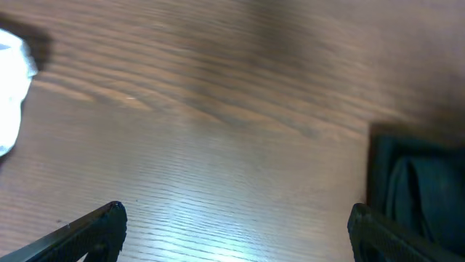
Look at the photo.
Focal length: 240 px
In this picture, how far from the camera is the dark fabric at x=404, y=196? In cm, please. 23.9cm
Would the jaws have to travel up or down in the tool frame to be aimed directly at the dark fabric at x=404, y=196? down
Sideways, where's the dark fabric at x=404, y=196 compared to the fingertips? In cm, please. right: 17.4cm
